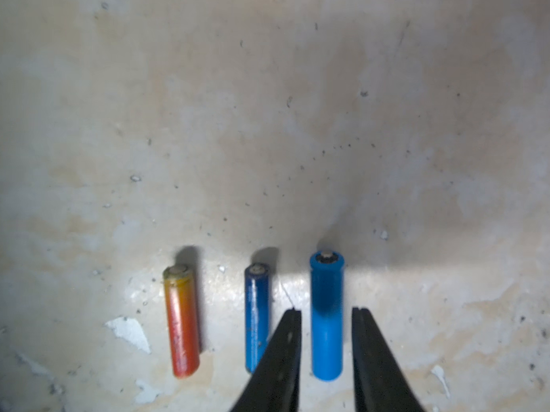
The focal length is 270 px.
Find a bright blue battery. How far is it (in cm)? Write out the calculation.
Location: (327, 262)
Edges: (327, 251), (327, 380)
Size in pixels = 380 − 251 = 129 px
Physical size ≈ 5.1 cm
Depth = focal length × physical size / size in pixels = 270 × 5.1 / 129 = 10.7 cm
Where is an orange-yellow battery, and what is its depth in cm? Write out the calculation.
Location: (176, 276)
Edges: (177, 265), (188, 375)
Size in pixels = √((188 − 177)² + (375 − 265)²) = 111 px
Physical size ≈ 4.3 cm
Depth = focal length × physical size / size in pixels = 270 × 4.3 / 111 = 10.5 cm
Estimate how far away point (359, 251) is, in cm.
11.5
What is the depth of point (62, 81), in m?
0.092
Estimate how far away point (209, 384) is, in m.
0.119
